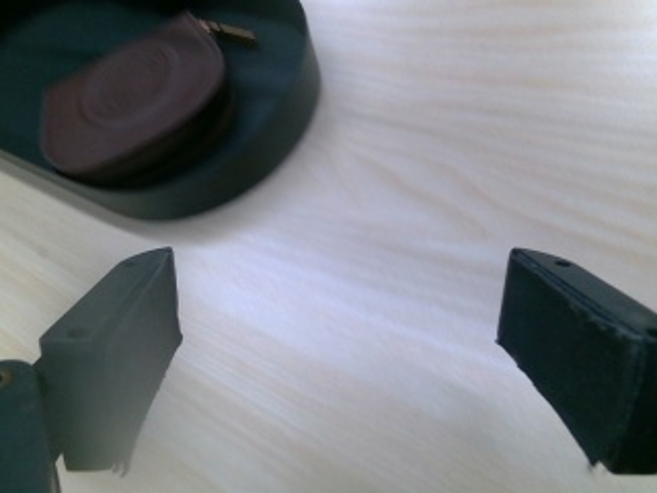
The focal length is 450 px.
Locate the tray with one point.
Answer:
[204,194]

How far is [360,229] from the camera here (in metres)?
0.20

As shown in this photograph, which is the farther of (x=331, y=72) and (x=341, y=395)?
(x=331, y=72)

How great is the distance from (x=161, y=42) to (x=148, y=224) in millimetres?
99

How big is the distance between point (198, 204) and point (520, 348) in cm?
15.8

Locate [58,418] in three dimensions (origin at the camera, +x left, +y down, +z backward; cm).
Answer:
(4.1, 2.6, -6.5)

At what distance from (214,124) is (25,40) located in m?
0.22

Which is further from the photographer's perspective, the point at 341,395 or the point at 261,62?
the point at 261,62

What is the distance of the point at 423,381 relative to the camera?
165 mm

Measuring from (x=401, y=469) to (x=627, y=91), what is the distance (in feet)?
0.60

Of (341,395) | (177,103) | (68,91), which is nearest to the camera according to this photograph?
(341,395)

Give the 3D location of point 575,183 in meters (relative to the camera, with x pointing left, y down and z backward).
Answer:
(-0.100, -0.025, -0.186)

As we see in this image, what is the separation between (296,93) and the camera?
206mm

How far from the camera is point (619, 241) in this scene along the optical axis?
0.17m

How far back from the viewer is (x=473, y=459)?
0.498ft

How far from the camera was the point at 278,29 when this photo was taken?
25.9 centimetres

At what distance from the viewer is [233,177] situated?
20.3 centimetres

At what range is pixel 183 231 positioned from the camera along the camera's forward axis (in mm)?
215

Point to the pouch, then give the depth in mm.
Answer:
[132,97], 219 mm
